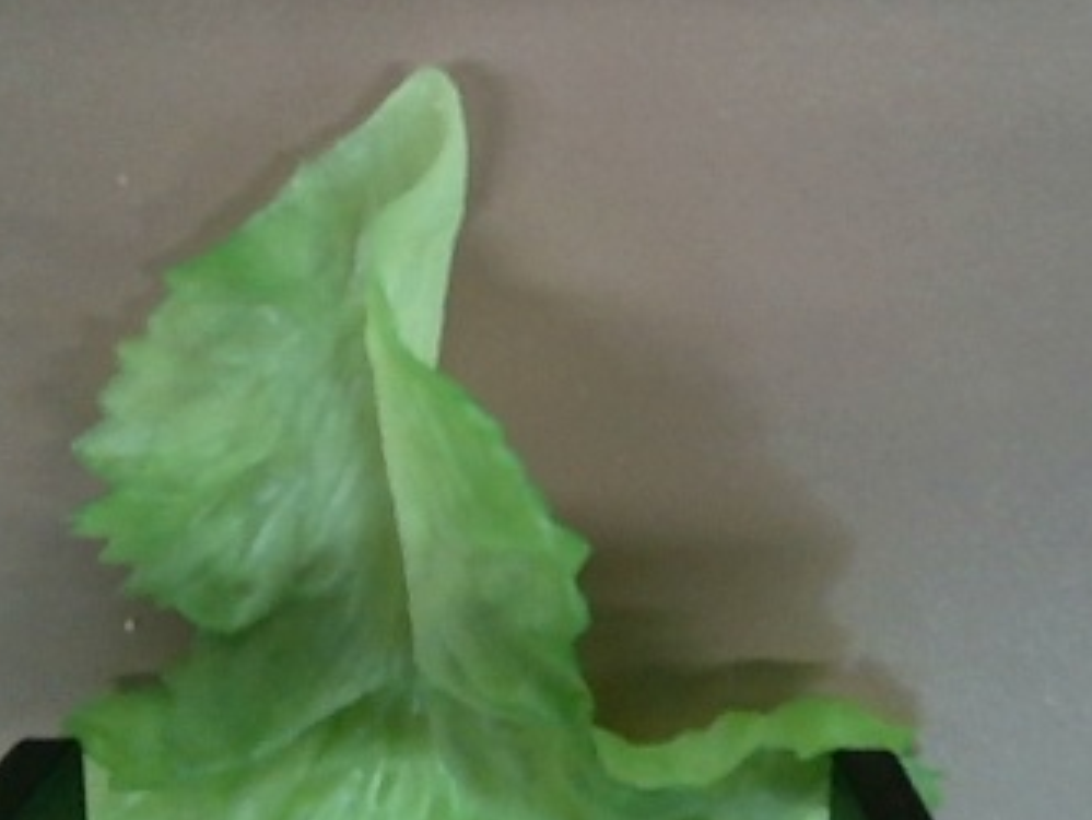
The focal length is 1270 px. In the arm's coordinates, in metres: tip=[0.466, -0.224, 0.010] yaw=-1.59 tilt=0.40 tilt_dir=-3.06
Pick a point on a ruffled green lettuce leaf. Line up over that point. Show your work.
Ruffled green lettuce leaf: at (375, 752)
Spot straight below the gripper: (468, 775)
Offset right in the picture ≈ -0.011 m
Offset up in the picture ≈ 0.004 m
Picture right, in the arm's axes = (cos(yaw), sin(yaw)) = (cos(-1.59), sin(-1.59)) = (-0.019, -1.000)
Picture up, in the arm's axes = (-sin(yaw), cos(yaw)) = (1.000, -0.019)
Move = offset right × picture right + offset up × picture up = -0.011 × (-0.019, -1.000) + 0.004 × (1.000, -0.019) = (0.004, 0.011) m
New position = tip + move = (0.466, -0.224) + (0.004, 0.011) = (0.470, -0.213) m
Distance to move = √(0.004² + 0.011²) = 0.012 m
Lined up already (within 0.02 m)? 0.012 < 0.02, so yes
